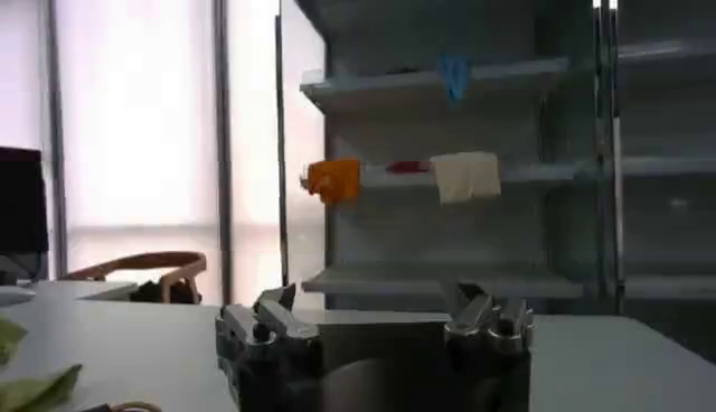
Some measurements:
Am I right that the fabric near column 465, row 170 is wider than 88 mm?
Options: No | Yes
Yes
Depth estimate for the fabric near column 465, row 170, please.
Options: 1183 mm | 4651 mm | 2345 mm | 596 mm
1183 mm
